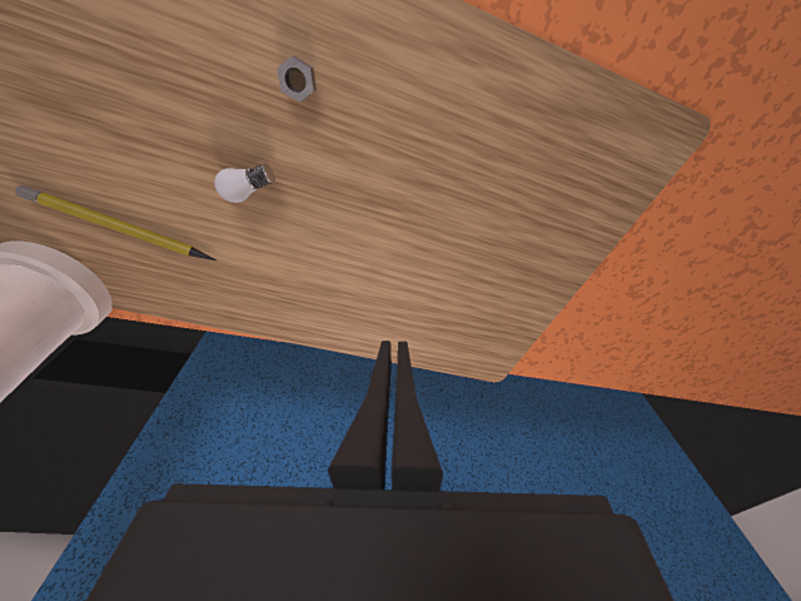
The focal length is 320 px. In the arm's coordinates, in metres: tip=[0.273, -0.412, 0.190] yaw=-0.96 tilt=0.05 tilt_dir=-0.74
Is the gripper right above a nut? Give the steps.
Nut: at (285, 80)
Where the gripper would land: (392, 219)
Offset right in the picture ≈ -0.063 m
Offset up in the picture ≈ 0.092 m
Picture right, in the arm's axes = (cos(yaw), sin(yaw)) = (cos(-0.96), sin(-0.96)) = (0.574, -0.819)
Picture up, in the arm's axes = (-sin(yaw), cos(yaw)) = (0.819, 0.574)
Move = offset right · picture right + offset up · picture up = -0.063 · (0.574, -0.819) + 0.092 · (0.819, 0.574) = (0.039, 0.104) m
New position = tip + move = (0.273, -0.412) + (0.039, 0.104) = (0.312, -0.308) m
Length of the move = √(0.039² + 0.104²) = 0.111 m
Lined up (within 0.02 m)? 0.111 ≥ 0.02, so no
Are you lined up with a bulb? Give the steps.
Bulb: at (243, 182)
Where the gripper would land: (392, 219)
Offset right in the picture ≈ -0.100 m
Offset up in the picture ≈ 0.036 m
Picture right, in the arm's axes = (cos(yaw), sin(yaw)) = (cos(-0.96), sin(-0.96)) = (0.574, -0.819)
Picture up, in the arm's axes = (-sin(yaw), cos(yaw)) = (0.819, 0.574)
Move = offset right · picture right + offset up · picture up = -0.100 · (0.574, -0.819) + 0.036 · (0.819, 0.574) = (-0.028, 0.103) m
New position = tip + move = (0.273, -0.412) + (-0.028, 0.103) = (0.245, -0.309) m
Length of the move = √((-0.028)² + 0.103²) = 0.107 m
Lined up (within 0.02 m)? 0.107 ≥ 0.02, so no
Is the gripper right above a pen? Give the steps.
Pen: at (108, 222)
Where the gripper would land: (392, 219)
Offset right in the picture ≈ -0.215 m
Offset up in the picture ≈ 0.003 m
Picture right, in the arm's axes = (cos(yaw), sin(yaw)) = (cos(-0.96), sin(-0.96)) = (0.574, -0.819)
Picture up, in the arm's axes = (-sin(yaw), cos(yaw)) = (0.819, 0.574)
Move = offset right · picture right + offset up · picture up = -0.215 · (0.574, -0.819) + 0.003 · (0.819, 0.574) = (-0.121, 0.178) m
New position = tip + move = (0.273, -0.412) + (-0.121, 0.178) = (0.152, -0.234) m
Length of the move = √((-0.121)² + 0.178²) = 0.215 m
Lined up (within 0.02 m)? 0.215 ≥ 0.02, so no
